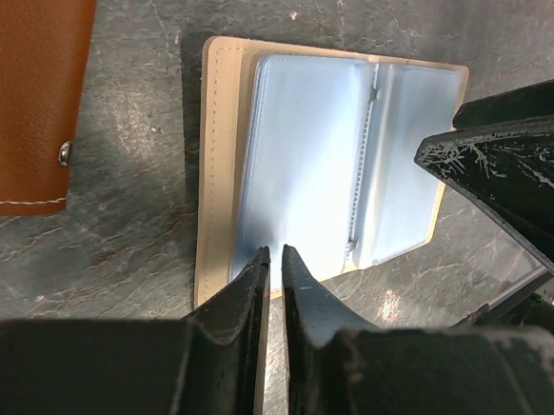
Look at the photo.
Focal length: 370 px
Question: Depth estimate for the brown wallet @ (x=21, y=86), please. (Unit: cm) Answer in JSON.
Answer: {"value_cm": 8.1}

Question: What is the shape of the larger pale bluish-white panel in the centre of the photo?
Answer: Rectangular with rounded corners

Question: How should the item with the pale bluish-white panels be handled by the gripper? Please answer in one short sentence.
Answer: Grip it gently by its edge to avoid scratching or creasing the panels.

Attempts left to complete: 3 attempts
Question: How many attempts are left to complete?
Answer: 3 attempts

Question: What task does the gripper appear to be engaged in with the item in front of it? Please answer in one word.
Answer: Grasping

